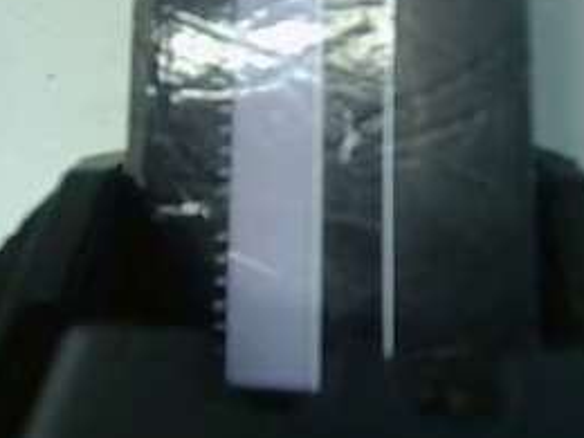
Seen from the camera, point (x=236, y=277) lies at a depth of 9.2 cm.
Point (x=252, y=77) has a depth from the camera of 9.6 cm.
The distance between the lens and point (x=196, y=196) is 9.7 cm.
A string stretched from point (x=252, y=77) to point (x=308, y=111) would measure 1.1 cm.
